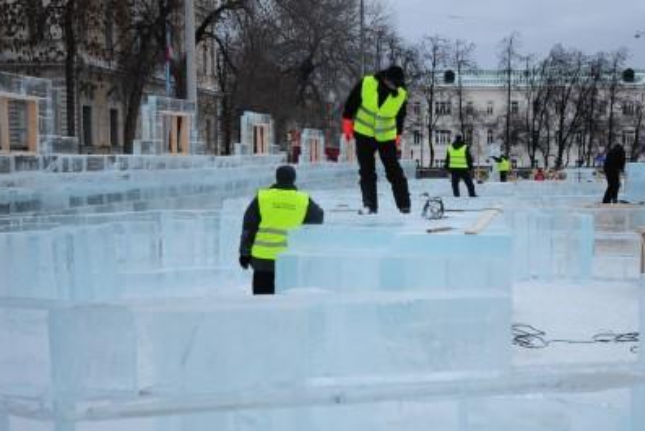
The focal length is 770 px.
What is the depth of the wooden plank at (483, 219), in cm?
754.7
